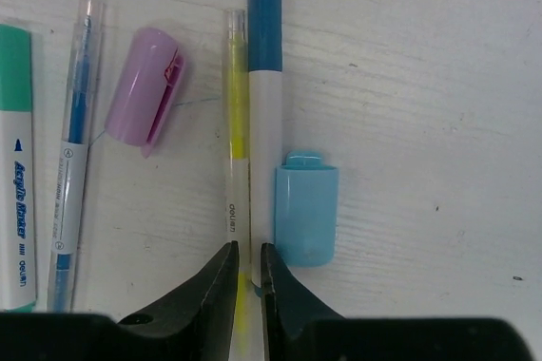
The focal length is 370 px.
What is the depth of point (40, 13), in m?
0.139
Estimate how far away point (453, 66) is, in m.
0.142
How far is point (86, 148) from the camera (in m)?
0.151
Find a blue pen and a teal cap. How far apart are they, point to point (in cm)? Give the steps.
Blue pen: at (87, 29), depth ≈ 13.6 cm
Teal cap: at (9, 42), depth ≈ 13.6 cm
Difference in the image plane ≈ 2.9 cm
Depth difference = 13.6 - 13.6 = 0.0 cm
Straight-line distance = √(difference in the image plane² + depth difference²) = √(2.9² + 0.0²) = 2.9 cm
